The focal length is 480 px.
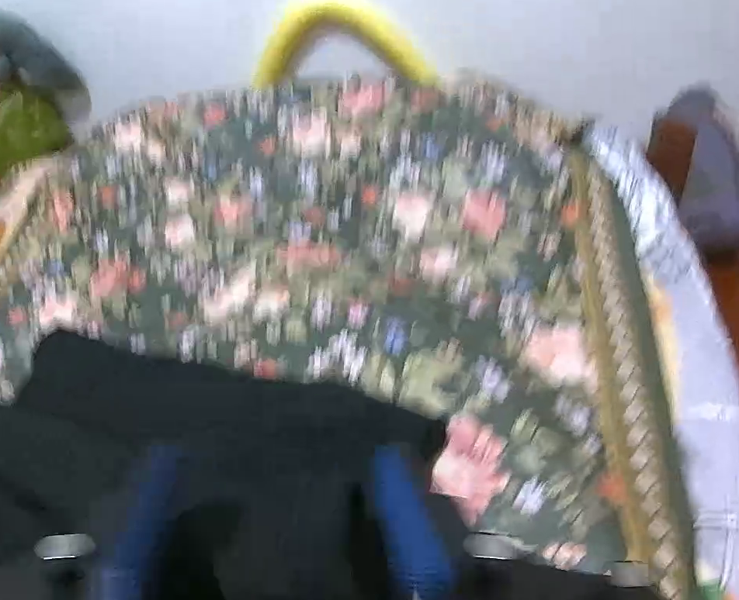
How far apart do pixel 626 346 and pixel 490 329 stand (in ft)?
0.355

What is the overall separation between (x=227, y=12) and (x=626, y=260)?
120.8 centimetres

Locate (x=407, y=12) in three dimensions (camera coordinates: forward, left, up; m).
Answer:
(1.081, -0.131, 0.739)

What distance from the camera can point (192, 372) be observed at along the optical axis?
0.262 m

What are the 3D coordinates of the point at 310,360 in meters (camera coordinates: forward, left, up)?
(0.266, 0.033, -0.034)

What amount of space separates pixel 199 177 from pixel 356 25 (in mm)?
856

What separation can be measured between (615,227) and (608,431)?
0.722ft

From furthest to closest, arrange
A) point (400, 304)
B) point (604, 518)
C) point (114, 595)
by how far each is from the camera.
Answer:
point (400, 304), point (604, 518), point (114, 595)

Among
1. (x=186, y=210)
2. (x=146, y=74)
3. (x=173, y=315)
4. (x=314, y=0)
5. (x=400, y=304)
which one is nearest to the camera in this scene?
(x=400, y=304)

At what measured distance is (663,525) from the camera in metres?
0.190

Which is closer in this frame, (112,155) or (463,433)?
(463,433)

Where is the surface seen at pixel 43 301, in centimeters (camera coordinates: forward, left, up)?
(45.9, 37.1, 0.5)

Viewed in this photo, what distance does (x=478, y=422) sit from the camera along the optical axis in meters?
0.235

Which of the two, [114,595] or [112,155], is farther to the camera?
[112,155]

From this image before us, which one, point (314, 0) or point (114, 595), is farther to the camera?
point (314, 0)

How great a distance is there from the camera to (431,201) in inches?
17.63

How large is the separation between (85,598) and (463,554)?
61 mm

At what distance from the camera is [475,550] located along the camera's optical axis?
0.073 metres

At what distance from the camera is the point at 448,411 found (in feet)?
0.792

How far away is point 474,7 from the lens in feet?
3.409

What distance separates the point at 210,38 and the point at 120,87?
0.380 m

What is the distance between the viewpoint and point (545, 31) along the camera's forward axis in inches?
41.30

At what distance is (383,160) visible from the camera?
0.479 meters
